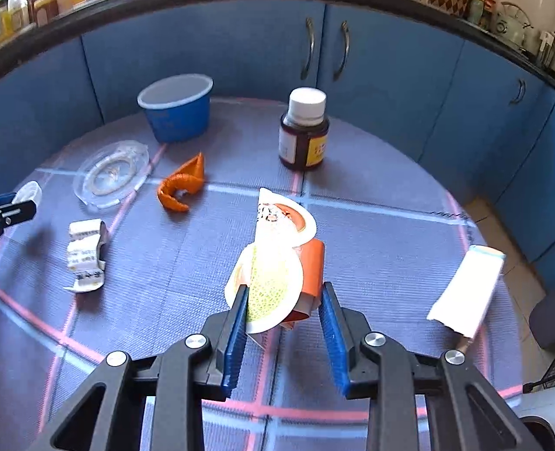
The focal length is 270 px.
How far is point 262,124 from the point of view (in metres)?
0.295

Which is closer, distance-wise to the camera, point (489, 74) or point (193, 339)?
point (193, 339)

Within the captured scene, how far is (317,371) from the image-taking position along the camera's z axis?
141 millimetres

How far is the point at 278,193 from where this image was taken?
22.8 centimetres

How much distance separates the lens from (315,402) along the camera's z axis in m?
0.129

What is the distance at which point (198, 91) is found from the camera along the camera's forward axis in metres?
0.272

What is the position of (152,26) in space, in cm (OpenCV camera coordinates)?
(-17.5, -27.3, 26.3)

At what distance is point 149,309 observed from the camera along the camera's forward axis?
0.524 ft

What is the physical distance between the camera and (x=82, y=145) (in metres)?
0.276

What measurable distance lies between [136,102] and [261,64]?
0.679 ft

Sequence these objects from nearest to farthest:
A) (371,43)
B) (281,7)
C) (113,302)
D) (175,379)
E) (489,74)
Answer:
(175,379) → (113,302) → (281,7) → (371,43) → (489,74)

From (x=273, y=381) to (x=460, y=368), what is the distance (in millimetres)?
110

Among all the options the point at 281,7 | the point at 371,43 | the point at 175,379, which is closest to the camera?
the point at 175,379

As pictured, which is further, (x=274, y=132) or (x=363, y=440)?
(x=274, y=132)

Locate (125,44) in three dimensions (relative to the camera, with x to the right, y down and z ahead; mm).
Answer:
(-217, -254, 266)

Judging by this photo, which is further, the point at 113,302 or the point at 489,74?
the point at 489,74

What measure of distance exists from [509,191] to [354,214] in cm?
127.7

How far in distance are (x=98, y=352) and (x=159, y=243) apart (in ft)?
0.318

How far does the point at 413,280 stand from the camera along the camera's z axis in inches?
7.05

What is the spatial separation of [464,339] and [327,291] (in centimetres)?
13.4

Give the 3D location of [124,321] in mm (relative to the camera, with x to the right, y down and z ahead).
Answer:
(-105, 65, 153)

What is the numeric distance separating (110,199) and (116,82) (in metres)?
0.223

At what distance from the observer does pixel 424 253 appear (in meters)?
0.194
